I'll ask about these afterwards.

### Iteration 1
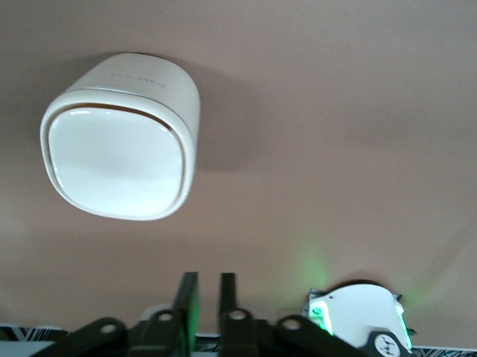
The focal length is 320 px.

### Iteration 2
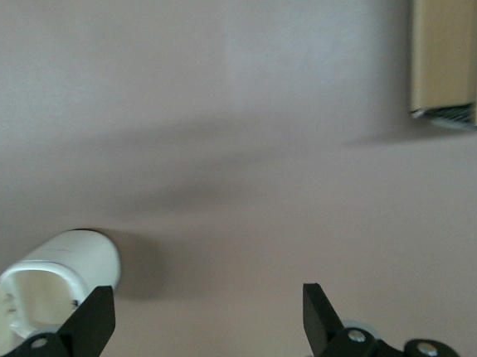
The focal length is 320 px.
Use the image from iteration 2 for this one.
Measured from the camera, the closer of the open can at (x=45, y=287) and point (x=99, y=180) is the open can at (x=45, y=287).
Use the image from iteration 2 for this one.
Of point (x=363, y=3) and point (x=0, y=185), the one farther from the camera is point (x=0, y=185).
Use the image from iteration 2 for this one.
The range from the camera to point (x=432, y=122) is 18.9 in.
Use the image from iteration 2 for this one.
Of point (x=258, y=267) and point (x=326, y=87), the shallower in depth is point (x=326, y=87).
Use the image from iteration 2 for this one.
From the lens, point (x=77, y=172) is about 21.4 in away.
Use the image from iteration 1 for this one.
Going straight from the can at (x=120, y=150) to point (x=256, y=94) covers 7.3 in.
